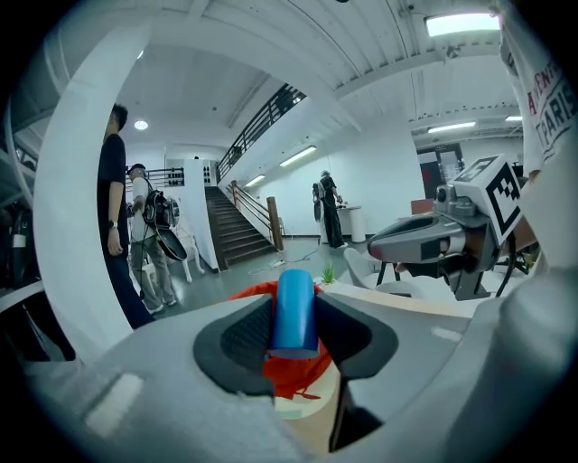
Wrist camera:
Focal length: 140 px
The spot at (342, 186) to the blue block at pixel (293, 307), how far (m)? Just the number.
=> 3.380
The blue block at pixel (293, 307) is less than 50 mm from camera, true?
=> no
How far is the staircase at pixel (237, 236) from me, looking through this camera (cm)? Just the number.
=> 318.5
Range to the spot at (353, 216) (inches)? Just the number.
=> 104.4
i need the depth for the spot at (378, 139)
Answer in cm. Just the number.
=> 224.8
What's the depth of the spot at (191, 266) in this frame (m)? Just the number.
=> 2.641
